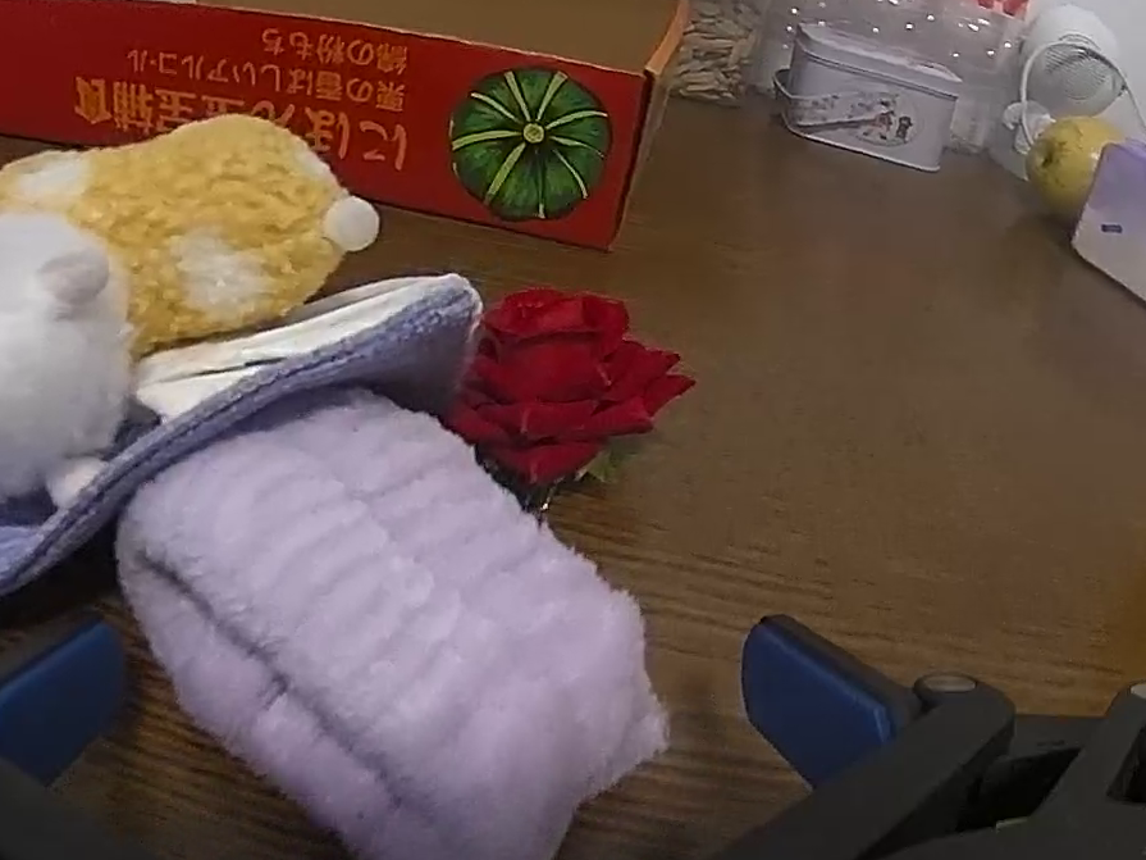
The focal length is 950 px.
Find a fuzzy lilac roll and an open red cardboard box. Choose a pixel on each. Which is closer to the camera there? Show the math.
Fuzzy lilac roll: pixel (396, 628), depth: about 13.7 cm
Open red cardboard box: pixel (306, 90), depth: about 34.7 cm
Comparison: 13.7 < 34.7
Closer: fuzzy lilac roll
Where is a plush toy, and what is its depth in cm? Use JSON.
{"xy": [101, 295], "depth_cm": 17.8}
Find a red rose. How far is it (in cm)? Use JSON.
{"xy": [562, 372], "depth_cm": 22.1}
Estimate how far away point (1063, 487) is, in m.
0.254
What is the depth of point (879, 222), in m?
0.430
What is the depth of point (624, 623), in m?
0.143
